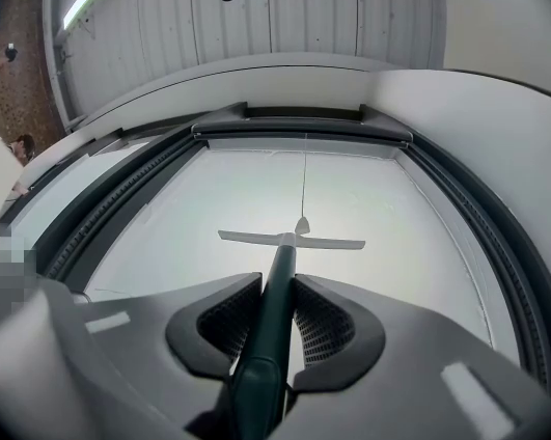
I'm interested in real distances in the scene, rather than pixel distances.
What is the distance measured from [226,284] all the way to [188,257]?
8.16 inches

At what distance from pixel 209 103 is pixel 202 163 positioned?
94.6 cm

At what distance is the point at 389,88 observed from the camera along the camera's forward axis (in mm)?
516

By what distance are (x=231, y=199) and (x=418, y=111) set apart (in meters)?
0.714

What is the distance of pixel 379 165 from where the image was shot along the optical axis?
1.430ft

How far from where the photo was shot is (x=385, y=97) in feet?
1.876

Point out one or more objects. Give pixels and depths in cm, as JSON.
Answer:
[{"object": "dark green handle", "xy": [268, 325], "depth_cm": 7.8}, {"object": "blade", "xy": [292, 241], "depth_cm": 16.3}]

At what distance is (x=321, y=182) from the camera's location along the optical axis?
1.251 ft

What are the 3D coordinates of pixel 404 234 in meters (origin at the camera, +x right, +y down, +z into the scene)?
(0.249, 0.033, 0.255)

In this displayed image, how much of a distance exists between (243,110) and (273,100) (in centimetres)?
23.2

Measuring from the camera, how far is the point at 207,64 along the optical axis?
2.754 feet

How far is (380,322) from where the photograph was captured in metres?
0.049

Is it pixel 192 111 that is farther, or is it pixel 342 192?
pixel 192 111

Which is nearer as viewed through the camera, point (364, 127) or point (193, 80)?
point (364, 127)

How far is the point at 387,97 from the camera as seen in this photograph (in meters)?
0.553

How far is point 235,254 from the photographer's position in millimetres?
254

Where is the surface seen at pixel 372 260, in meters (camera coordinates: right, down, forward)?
(0.154, 0.069, 0.229)

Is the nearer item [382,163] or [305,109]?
[382,163]
